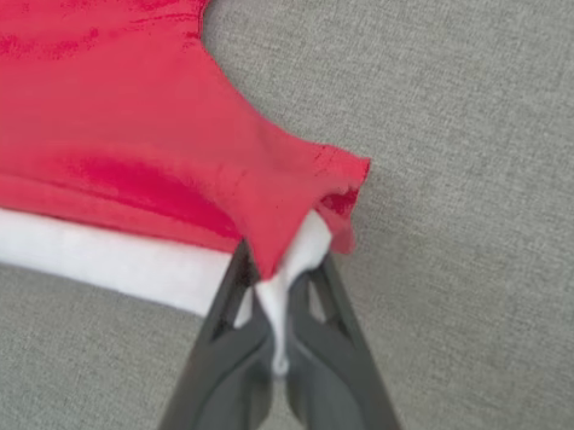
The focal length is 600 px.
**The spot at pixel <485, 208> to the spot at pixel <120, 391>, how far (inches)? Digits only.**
5.9

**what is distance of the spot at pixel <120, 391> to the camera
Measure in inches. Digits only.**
8.9

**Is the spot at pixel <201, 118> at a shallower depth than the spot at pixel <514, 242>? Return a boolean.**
false

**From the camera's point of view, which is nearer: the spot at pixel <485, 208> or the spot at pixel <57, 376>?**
spot at pixel <485, 208>

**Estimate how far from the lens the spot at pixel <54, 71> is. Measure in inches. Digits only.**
9.7

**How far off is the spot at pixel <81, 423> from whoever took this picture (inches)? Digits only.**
9.0

